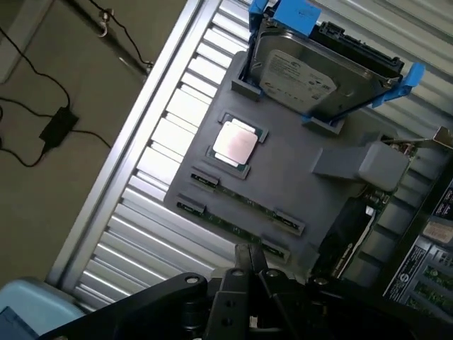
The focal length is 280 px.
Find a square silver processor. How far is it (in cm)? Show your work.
Position in the image: (236, 139)
Edges: (226, 162), (245, 124)
Apparent span = √((245 − 226)² + (162 − 124)²) = 42 px
Real span ≈ 4.8 cm
Distance from the camera = focal length × real span ÷ apparent span = 280 × 4.8 ÷ 42 = 32.0 cm
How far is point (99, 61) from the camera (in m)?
1.151
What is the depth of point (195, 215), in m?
0.315
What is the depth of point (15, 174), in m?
1.173
